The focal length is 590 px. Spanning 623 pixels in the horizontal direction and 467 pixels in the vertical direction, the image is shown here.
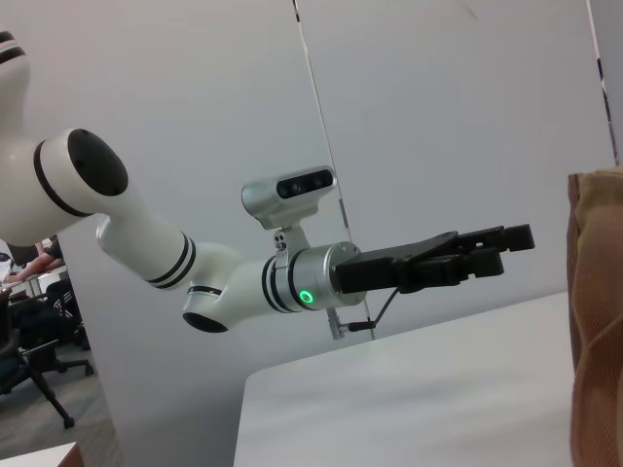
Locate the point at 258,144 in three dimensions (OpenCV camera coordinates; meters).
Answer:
(-0.086, -0.131, 0.849)

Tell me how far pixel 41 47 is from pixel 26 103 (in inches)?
3.14

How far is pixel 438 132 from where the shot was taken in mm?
861

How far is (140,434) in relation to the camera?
2.891ft

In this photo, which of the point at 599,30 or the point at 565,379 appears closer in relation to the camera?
the point at 565,379

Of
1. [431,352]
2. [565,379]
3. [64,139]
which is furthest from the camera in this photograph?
[431,352]

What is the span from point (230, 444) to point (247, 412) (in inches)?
7.48

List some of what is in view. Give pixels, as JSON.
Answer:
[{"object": "office chair", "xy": [34, 370]}]

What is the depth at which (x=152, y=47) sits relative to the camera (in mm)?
825

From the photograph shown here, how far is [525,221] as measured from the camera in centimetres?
88.4

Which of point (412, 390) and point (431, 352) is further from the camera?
point (431, 352)

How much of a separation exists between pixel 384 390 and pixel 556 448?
0.229 meters

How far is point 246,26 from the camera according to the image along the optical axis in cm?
82.8

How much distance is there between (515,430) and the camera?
0.549 metres

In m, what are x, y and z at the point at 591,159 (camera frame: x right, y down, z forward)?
(0.403, -0.112, 0.878)

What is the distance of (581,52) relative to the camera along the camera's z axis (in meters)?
0.858

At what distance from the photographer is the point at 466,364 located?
71.9cm

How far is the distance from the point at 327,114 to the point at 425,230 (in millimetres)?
224
